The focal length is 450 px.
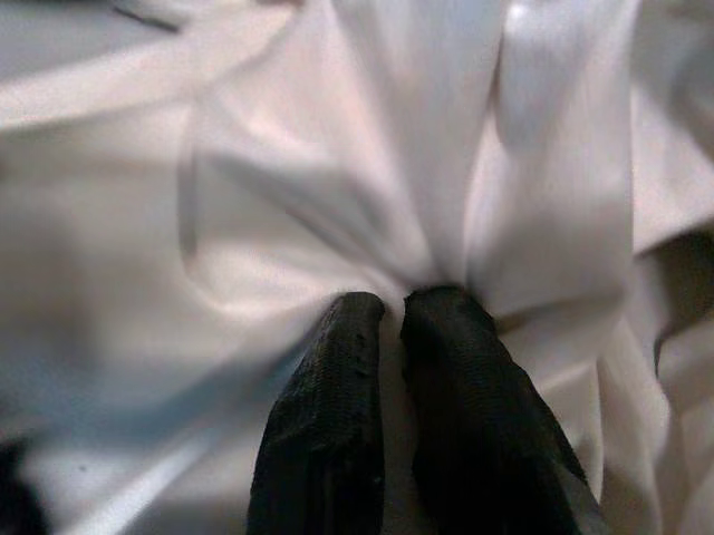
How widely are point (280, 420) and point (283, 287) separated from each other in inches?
1.39

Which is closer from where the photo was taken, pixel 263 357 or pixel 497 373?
pixel 497 373

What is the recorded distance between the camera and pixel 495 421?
60 millimetres

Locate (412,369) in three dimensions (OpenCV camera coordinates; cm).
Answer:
(1.0, 1.9, 8.1)

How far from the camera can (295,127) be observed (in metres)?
0.09

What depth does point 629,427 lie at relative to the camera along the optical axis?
88mm

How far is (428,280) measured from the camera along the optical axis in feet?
0.31

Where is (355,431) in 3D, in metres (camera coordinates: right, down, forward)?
(0.000, 0.023, 0.060)

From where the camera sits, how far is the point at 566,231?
3.26 inches

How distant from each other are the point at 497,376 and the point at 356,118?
0.06m

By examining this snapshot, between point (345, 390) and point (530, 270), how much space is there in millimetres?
44

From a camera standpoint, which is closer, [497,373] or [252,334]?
[497,373]

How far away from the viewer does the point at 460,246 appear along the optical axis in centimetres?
9.1

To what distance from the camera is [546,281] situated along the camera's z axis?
0.280 ft

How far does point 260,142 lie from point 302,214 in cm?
1.7

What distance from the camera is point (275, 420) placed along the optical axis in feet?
0.21

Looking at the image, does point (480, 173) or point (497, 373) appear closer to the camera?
point (497, 373)

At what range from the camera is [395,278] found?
0.314 feet

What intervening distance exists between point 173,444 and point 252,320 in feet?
0.09

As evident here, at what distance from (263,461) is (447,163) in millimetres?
63

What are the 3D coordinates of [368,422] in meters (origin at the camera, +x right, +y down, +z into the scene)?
(0.002, 0.022, 0.062)
